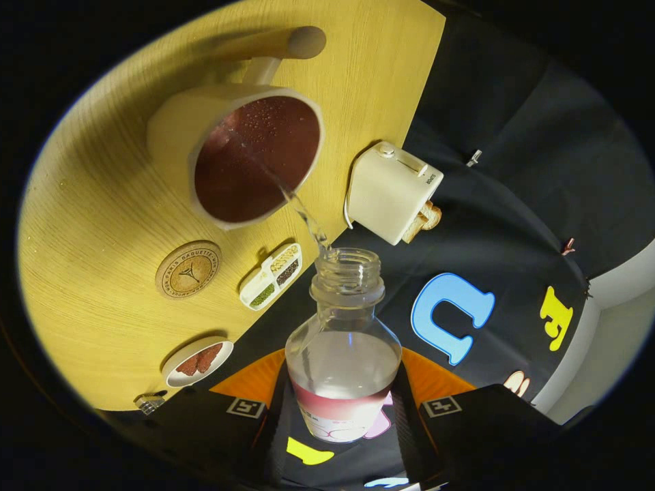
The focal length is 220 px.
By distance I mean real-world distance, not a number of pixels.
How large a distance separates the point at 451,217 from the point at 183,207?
34.01 inches

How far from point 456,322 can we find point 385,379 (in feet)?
2.271

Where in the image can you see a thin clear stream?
[306, 215]

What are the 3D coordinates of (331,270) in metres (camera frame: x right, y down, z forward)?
(0.002, 0.012, 0.093)

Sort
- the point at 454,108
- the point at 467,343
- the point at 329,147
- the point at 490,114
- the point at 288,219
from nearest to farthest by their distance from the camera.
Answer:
1. the point at 329,147
2. the point at 288,219
3. the point at 467,343
4. the point at 490,114
5. the point at 454,108

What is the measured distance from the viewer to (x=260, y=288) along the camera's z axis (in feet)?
1.194

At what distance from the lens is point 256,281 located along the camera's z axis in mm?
342

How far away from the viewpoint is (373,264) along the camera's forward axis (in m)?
0.093

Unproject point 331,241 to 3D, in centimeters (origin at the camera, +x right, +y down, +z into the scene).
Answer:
(1.2, -1.4, 61.8)

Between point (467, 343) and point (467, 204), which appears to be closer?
point (467, 343)

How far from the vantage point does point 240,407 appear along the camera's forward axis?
6.1 cm

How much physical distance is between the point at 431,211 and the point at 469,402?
1.462 feet

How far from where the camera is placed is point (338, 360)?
0.091 m

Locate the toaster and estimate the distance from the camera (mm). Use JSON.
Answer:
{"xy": [391, 191], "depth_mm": 379}

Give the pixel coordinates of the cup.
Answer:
(245, 153)

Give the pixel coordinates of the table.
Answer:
(95, 204)

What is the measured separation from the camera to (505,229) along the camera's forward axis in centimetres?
76.5

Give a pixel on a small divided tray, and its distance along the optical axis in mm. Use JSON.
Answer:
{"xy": [271, 276], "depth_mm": 371}

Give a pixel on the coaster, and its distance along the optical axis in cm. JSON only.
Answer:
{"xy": [188, 269], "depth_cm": 21.1}

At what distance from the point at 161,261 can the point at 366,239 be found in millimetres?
620

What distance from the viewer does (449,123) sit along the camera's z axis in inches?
32.71

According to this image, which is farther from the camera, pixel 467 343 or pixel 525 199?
pixel 525 199

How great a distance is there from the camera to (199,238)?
21.1 centimetres
